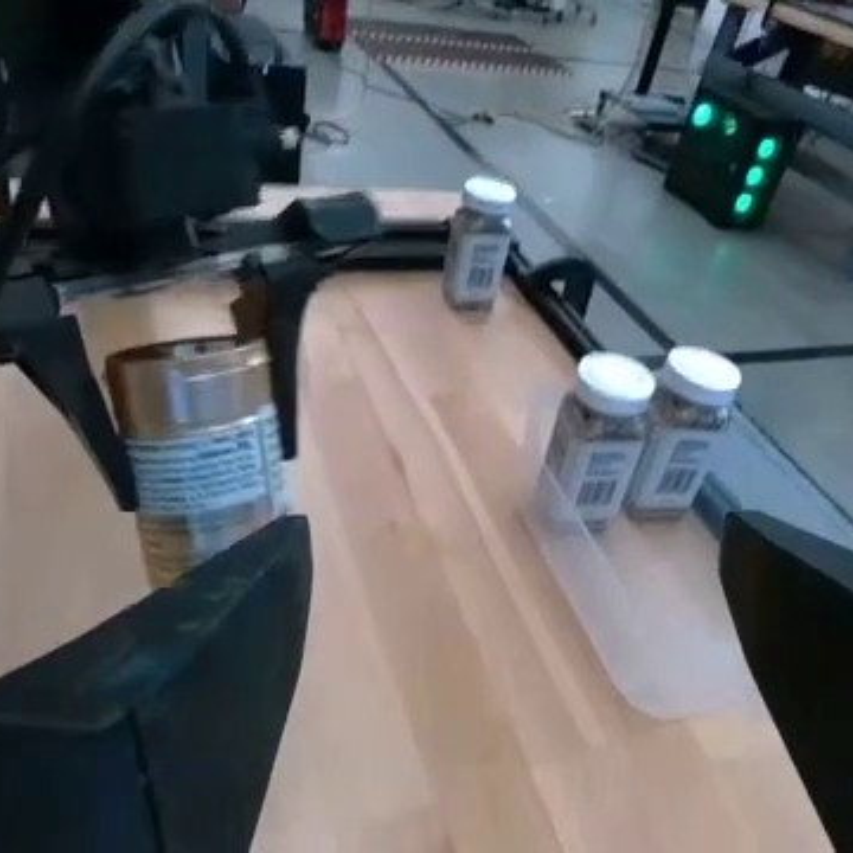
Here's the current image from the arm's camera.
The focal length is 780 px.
the gold-lidded jar @ column 195, row 451 lateral side relative to the gripper: left
forward distance from fingertips along the gripper's pointing direction to the gold-lidded jar @ column 195, row 451 (mm): 150
